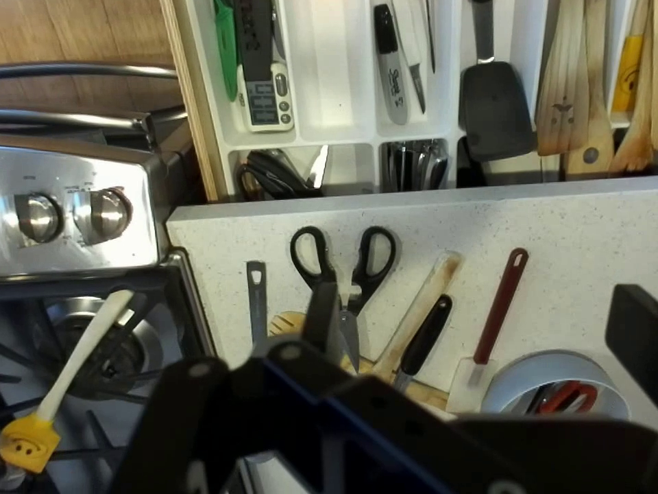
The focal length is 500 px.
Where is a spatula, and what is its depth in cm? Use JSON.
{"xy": [30, 438], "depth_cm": 54.4}
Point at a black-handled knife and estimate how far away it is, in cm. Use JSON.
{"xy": [429, 331], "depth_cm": 60.8}
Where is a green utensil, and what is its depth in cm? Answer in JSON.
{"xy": [225, 28], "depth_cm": 56.8}
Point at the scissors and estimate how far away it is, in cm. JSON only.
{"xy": [368, 280], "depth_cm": 56.3}
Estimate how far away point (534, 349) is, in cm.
64.6
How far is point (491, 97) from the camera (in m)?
0.60
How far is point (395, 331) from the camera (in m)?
0.62
